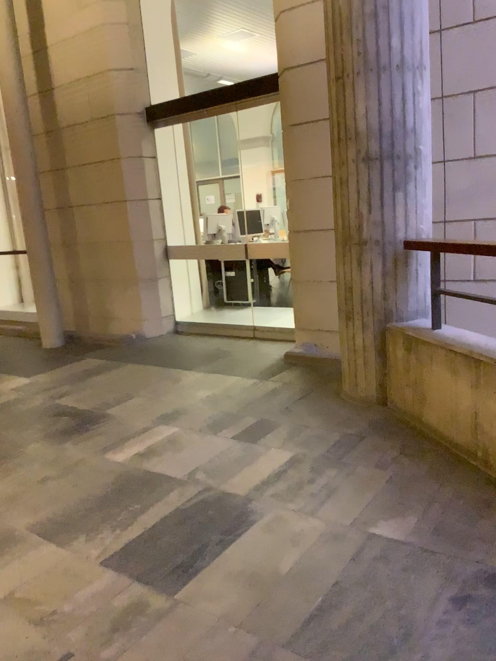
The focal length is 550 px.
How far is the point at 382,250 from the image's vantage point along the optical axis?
2.95 m

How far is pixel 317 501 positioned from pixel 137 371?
2460 mm

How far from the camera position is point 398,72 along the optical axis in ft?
9.18

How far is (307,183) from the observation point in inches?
165

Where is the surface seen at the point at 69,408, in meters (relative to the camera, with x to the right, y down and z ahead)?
(-1.17, 0.56, 3.63)

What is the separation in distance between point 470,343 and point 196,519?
1379mm

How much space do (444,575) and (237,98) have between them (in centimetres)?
412

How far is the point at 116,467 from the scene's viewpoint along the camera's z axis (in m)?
2.68

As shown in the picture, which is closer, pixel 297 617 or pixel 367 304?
pixel 297 617

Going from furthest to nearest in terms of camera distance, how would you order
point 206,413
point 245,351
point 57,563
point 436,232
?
point 245,351 > point 436,232 > point 206,413 > point 57,563

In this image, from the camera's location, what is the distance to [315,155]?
4.07 meters

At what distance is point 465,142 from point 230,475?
2518 mm

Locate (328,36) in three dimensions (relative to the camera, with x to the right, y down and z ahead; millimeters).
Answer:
(428, -1512, 2893)

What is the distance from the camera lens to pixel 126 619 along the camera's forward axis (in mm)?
1628

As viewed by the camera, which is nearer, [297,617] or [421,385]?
[297,617]

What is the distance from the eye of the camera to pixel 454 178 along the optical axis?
3.55 metres

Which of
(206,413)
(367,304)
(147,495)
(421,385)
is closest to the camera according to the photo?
(147,495)

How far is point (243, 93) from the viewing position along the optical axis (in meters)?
4.69

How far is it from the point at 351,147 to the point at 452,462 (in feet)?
5.46

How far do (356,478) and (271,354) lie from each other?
2247 millimetres

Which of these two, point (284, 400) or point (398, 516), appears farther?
point (284, 400)

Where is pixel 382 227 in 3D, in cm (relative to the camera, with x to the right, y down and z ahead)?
(72, -51, 292)

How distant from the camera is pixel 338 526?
200 cm
